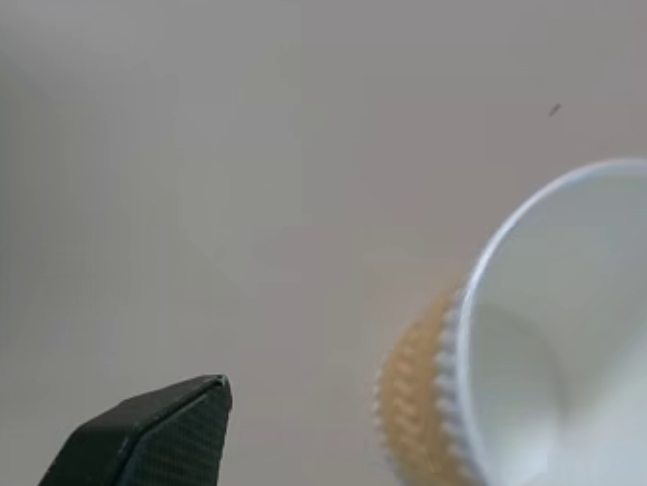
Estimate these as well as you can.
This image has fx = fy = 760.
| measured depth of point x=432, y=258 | 0.220 meters |
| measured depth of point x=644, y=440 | 0.165 meters |
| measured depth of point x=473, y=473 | 0.128 meters |
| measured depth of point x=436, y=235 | 0.222 meters |
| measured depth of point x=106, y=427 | 0.077 meters |
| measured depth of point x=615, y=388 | 0.178 meters |
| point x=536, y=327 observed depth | 0.195 meters |
